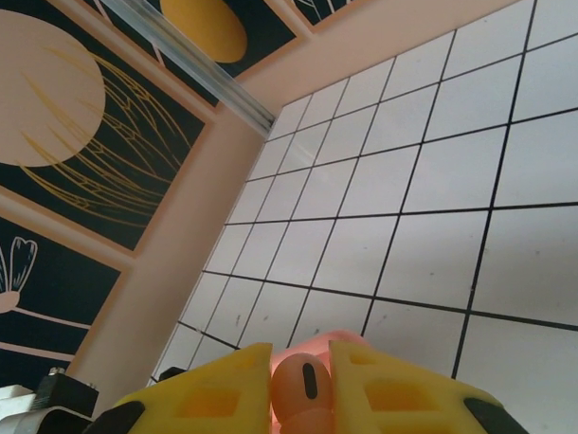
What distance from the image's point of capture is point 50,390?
141mm

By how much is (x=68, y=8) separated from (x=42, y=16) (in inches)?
1.89

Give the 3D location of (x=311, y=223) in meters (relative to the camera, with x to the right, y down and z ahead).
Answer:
(0.032, 0.009, 0.533)

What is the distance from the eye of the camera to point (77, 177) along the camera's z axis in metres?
0.66

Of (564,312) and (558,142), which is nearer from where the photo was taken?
(564,312)

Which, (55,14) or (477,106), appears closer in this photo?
(477,106)

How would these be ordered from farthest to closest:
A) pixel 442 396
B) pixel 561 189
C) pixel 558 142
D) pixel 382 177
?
pixel 382 177 → pixel 558 142 → pixel 561 189 → pixel 442 396

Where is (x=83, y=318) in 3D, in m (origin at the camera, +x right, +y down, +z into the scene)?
(-0.357, 0.177, 0.647)

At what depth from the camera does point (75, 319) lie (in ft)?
2.10

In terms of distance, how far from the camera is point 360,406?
0.198 ft

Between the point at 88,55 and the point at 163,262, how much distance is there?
1.319 ft

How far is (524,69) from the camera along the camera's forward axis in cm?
39.7

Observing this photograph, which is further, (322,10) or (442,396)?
(322,10)

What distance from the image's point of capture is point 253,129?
2.897 ft

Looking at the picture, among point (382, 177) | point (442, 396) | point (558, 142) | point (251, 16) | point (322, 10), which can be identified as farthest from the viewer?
point (251, 16)

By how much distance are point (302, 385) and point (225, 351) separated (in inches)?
18.47

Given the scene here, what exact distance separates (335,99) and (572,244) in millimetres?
479

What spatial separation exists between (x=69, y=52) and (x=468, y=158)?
67.3cm

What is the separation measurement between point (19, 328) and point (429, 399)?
0.71 m

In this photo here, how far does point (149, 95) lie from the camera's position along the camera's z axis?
740mm

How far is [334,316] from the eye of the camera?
1.349ft

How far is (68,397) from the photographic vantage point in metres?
0.14

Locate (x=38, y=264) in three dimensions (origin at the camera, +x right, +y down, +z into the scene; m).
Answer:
(-0.413, 0.079, 0.613)
